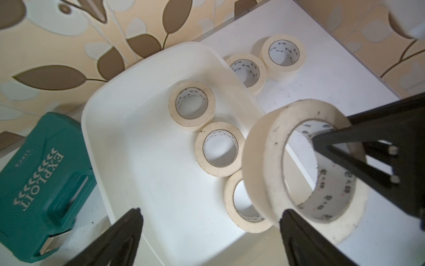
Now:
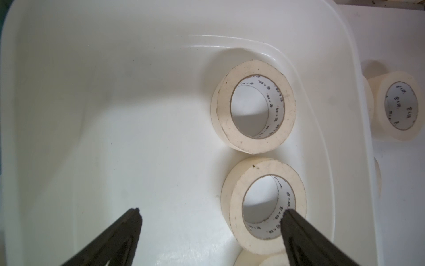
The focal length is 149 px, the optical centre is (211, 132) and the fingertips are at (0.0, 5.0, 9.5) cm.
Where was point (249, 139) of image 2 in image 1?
[193, 119]
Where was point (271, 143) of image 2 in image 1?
[206, 115]
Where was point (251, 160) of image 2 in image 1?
[200, 130]
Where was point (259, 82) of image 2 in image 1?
[190, 91]
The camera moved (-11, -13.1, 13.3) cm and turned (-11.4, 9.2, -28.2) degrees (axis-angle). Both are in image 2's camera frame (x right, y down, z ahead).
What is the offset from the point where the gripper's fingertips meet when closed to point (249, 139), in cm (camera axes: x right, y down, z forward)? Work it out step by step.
Match in image 1: (193, 119)
Lens distortion: small
Without the rotation = (193, 119) rotated by (11.4, -9.2, 28.2) degrees = (184, 75)
Disparity in x = 184 - 249 = -65 px
Pixels from centre = 184 - 211 = -27 px
Depth = (focal length × move right - pixels from centre × move ahead) / disparity = (149 × (-11) - (-27) × 13.3) / (-65) = (-1639 - (-359.1)) / (-65) = -1279.9 / (-65) = 19.7 cm
Right of the camera = (x - centre x) × depth / focal length = (249 - 211) × 19.7 / 149 = 5.0 cm
Down from the camera = (y - centre y) × depth / focal length = (139 - 132) × 19.7 / 149 = 0.9 cm
Offset = (right, down, depth) - fingertips = (5.0, 0.9, 19.7) - (0.0, 5.0, 9.5) = (5.0, -4.1, 10.2) cm
Would the fingertips close on that exact spot? no
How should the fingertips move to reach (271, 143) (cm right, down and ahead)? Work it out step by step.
Match in image 1: (206, 115)
Lens distortion: small
Without the rotation = (206, 115) rotated by (11.4, -9.2, 28.2) degrees = (199, 78)
Disparity in x = 199 - 271 = -72 px
Pixels from centre = 199 - 211 = -12 px
Depth = (focal length × move right - pixels from centre × move ahead) / disparity = (149 × (-11) - (-12) × 13.3) / (-72) = (-1639 - (-159.6)) / (-72) = -1479.4 / (-72) = 20.5 cm
Right of the camera = (x - centre x) × depth / focal length = (271 - 211) × 20.5 / 149 = 8.3 cm
Down from the camera = (y - centre y) × depth / focal length = (143 - 132) × 20.5 / 149 = 1.5 cm
Offset = (right, down, depth) - fingertips = (8.3, 1.5, 20.5) - (0.0, 5.0, 9.5) = (8.3, -3.5, 11.0) cm
Would the fingertips close on that exact spot? no
